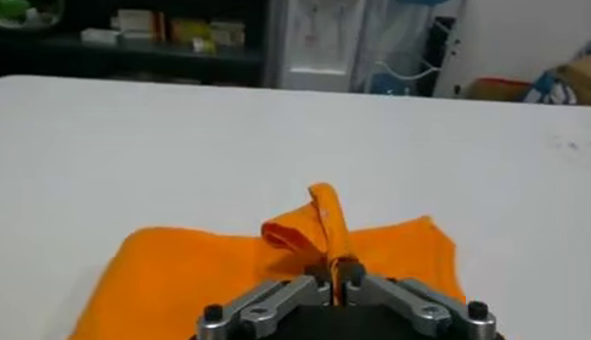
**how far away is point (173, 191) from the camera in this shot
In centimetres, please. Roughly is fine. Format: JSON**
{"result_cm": 42}

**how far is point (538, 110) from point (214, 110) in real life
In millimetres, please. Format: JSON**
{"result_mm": 579}

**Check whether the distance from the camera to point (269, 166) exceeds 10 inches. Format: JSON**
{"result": true}

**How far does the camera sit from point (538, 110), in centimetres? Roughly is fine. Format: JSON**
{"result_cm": 72}

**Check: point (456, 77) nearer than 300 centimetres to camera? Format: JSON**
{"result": true}

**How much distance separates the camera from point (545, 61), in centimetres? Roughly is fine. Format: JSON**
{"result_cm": 214}

